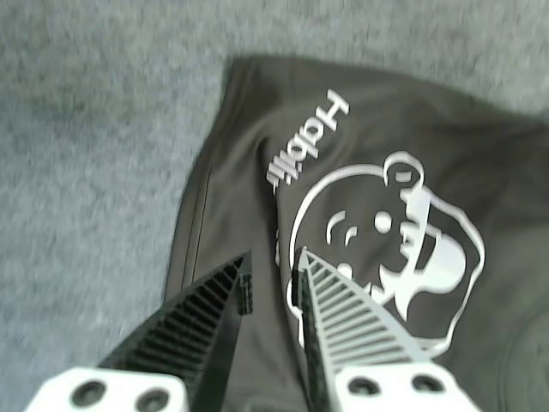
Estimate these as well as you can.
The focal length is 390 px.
What's the distance from my viewpoint to point x=193, y=150? Answer in cm. Reply in plain English.

Roughly 24.9 cm from the viewpoint.

Point x=78, y=29 — depth? Answer in cm. Reply in plain English.

Point x=78, y=29 sits about 24.2 cm away.

Is point x=226, y=71 nearer to the point the photo was taken from than point x=396, y=362? Write 1 for yes and 0 for no.

0

Find the depth of point x=215, y=240. Answer in cm. Reply in plain English.

Close to 24.1 cm.

Need depth of point x=276, y=85 from the camera. Answer in cm. Reply in plain English.

The camera is 24.7 cm from point x=276, y=85.

Looking at this photo, what's the depth of point x=304, y=45? Answer in cm. Reply in plain English.

It's about 25.5 cm away.

